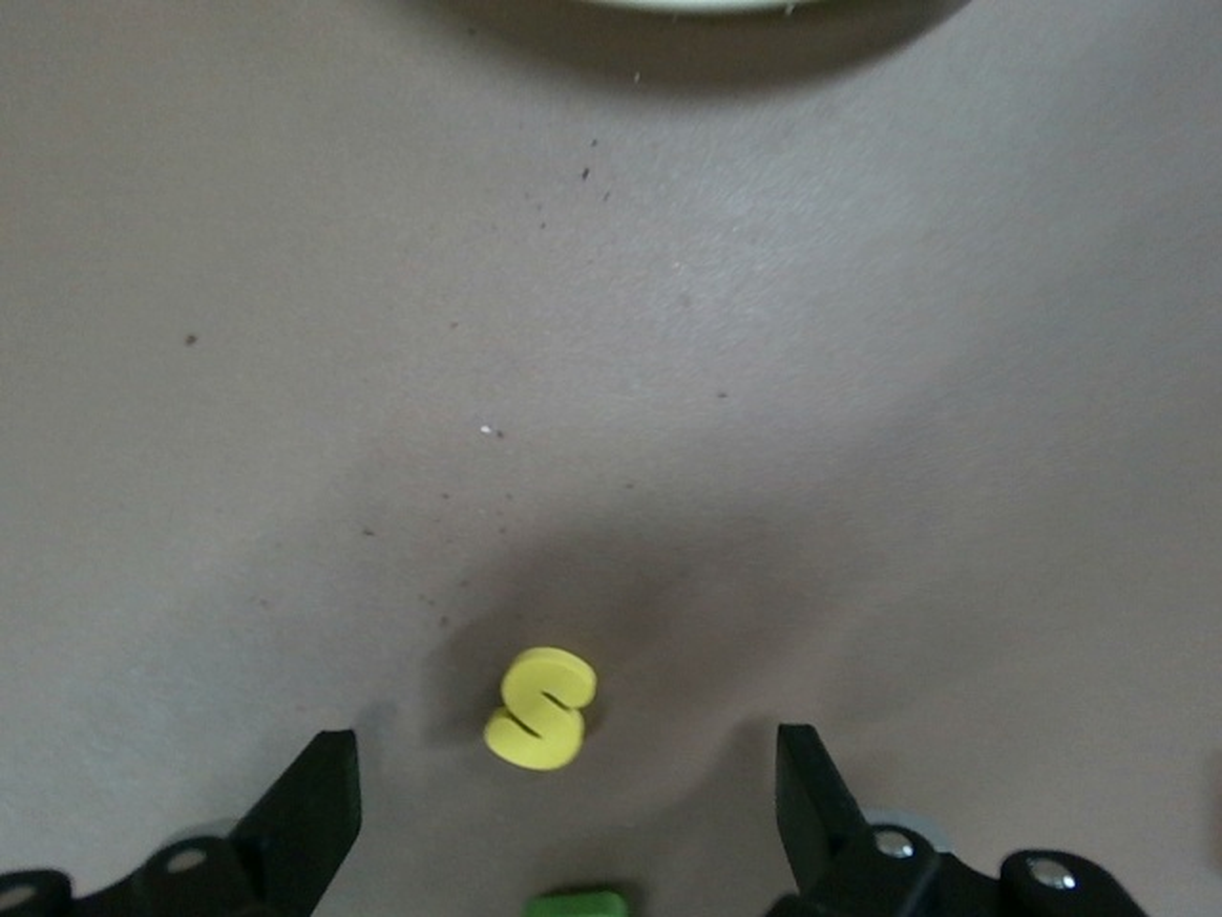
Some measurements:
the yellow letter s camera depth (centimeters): 16.3
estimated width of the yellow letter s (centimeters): 1.9
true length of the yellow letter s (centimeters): 2.7
